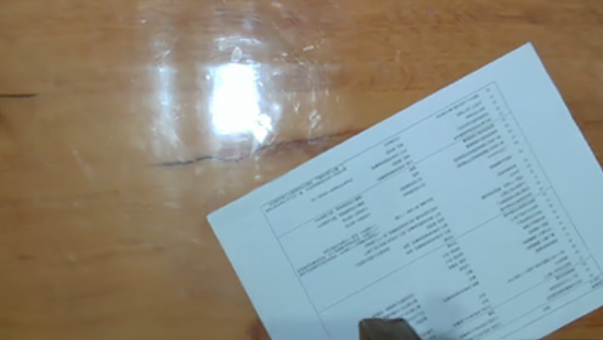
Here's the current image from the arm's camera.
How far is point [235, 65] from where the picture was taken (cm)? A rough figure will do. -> 54 cm from the camera.
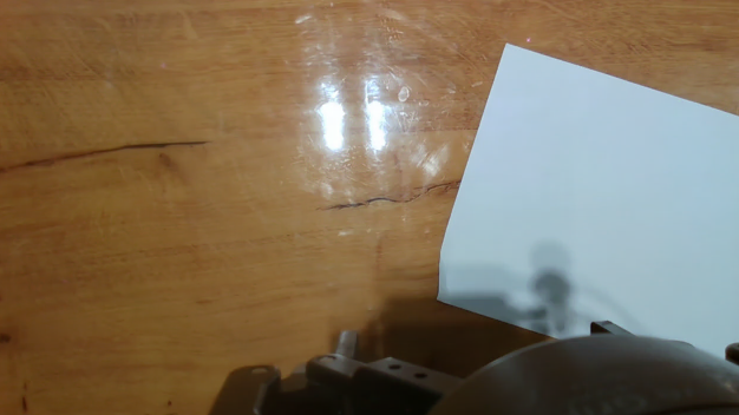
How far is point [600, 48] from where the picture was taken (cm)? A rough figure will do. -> 42 cm from the camera.
